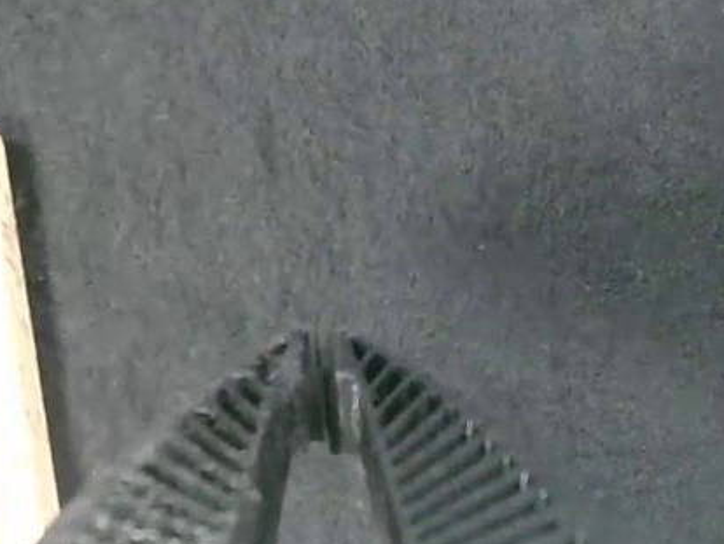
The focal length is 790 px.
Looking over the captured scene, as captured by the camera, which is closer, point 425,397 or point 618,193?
point 425,397

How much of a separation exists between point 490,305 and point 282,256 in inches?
1.75

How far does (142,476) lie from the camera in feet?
0.331

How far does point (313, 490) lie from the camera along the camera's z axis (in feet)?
0.556

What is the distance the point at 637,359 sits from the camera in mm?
163

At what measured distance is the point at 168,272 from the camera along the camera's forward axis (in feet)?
0.550

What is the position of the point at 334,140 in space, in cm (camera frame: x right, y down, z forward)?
(-0.6, -2.7, 16.3)

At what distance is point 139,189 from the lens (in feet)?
0.546

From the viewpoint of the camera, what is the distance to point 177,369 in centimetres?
16.9

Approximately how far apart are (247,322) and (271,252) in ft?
0.051

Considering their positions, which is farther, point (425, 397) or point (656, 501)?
point (656, 501)

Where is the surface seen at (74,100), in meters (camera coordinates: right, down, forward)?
(-0.060, -0.036, 0.166)

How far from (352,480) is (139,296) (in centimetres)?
5.9

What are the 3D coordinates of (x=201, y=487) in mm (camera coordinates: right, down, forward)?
(-20, 26, 99)

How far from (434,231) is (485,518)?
0.262ft

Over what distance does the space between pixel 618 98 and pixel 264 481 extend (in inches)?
4.12

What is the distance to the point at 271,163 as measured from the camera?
16.4 centimetres

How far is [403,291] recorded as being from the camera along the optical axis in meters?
0.165

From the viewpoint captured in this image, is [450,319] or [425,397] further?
[450,319]

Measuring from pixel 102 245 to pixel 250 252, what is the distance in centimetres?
3.1

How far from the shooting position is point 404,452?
105 mm
